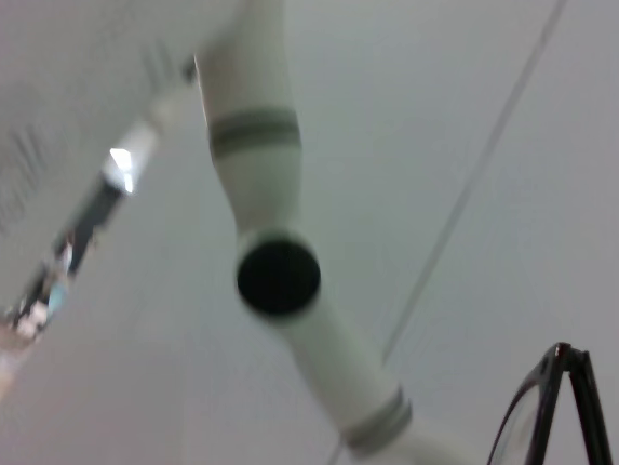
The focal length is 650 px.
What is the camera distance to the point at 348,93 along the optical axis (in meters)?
0.779

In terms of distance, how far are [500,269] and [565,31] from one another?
11.82 inches

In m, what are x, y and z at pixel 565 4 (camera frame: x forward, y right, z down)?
(0.802, 0.309, -0.275)

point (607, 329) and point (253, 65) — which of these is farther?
point (607, 329)

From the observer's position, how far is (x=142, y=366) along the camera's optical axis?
2.361 feet

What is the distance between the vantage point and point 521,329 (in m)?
0.770

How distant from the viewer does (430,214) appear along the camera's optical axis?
77.1cm

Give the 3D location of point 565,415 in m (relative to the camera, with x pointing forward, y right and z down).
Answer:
(0.768, 0.300, 0.215)

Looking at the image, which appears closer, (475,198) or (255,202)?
(255,202)

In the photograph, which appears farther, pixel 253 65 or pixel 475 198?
pixel 475 198

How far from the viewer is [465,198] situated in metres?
0.777

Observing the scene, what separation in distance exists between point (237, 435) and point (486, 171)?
0.421 m

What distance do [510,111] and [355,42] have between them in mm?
202

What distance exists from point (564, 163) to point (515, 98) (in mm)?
98

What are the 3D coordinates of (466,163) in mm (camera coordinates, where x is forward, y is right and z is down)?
(782, 186, -82)

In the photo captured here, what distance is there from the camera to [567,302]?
78.0cm

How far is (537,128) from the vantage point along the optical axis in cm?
79.2

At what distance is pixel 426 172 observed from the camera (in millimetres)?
776

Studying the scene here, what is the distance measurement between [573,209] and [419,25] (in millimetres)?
287

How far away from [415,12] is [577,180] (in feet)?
0.920

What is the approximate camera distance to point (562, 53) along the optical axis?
80.2 centimetres
